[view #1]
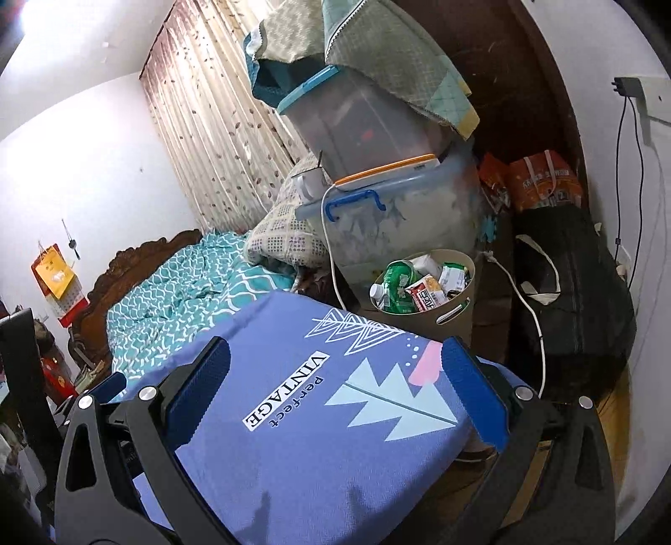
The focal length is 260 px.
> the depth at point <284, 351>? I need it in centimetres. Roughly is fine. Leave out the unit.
46
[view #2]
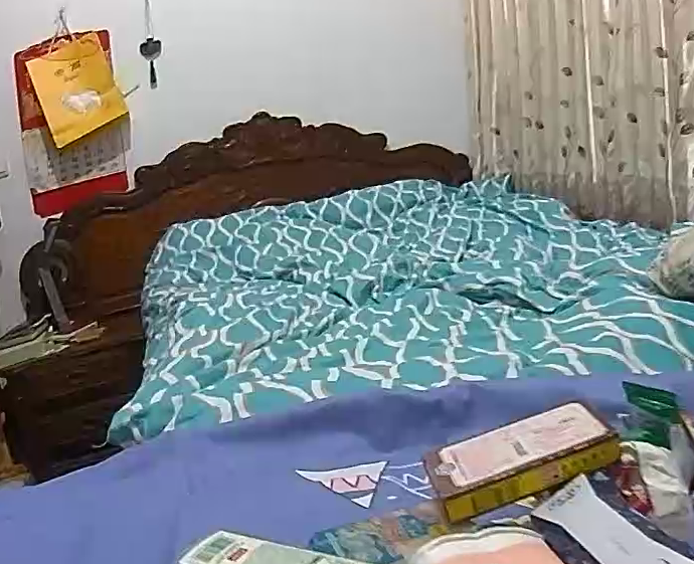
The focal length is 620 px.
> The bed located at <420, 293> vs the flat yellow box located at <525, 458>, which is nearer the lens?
flat yellow box
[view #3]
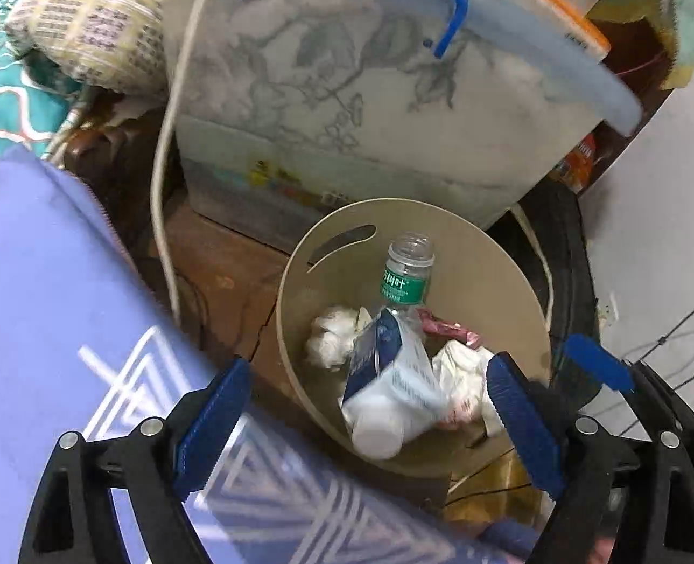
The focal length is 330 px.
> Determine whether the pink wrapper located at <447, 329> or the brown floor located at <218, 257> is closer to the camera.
pink wrapper
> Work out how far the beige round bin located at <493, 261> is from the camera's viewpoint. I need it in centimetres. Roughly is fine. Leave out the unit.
28
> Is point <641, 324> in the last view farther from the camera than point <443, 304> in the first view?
Yes.
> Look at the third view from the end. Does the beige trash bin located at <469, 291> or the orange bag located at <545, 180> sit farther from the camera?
orange bag
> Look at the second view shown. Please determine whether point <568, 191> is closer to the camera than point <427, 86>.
Yes.
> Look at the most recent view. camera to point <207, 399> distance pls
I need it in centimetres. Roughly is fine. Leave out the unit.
8
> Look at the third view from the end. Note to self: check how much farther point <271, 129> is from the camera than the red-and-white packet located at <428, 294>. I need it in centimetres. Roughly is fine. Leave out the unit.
91
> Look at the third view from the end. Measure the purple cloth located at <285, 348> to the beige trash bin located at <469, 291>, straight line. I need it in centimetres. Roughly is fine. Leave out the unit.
35
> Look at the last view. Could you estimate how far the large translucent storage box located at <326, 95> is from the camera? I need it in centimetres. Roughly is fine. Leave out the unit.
23
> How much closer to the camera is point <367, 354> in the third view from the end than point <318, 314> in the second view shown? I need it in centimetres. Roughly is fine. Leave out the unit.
101
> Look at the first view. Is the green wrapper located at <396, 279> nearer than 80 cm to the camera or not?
Yes.
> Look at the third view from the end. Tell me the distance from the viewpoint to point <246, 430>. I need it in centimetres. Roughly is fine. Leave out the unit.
30
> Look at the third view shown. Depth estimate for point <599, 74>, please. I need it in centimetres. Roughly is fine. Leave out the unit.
14
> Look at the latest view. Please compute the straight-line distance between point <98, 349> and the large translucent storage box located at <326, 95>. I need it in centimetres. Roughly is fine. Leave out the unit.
24
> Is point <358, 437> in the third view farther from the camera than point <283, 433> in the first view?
No.
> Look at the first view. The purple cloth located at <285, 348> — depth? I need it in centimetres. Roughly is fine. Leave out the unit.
47
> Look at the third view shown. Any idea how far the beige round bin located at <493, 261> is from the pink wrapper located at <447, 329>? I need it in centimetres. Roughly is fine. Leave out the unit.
7
